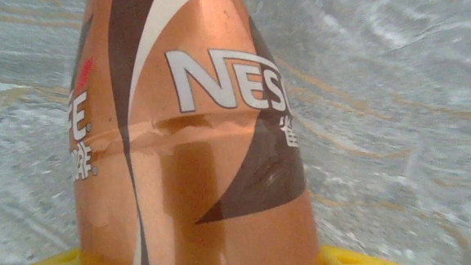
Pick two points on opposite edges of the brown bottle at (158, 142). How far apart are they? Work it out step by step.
True span ≈ 5.0 cm
Opposite edges: (70, 149), (295, 133)
Apparent span = sqrt((295 - 70)^2 + (149 - 133)^2) = 226 px
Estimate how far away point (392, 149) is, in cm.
13.6
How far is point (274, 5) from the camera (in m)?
0.14
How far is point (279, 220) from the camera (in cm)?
6.2
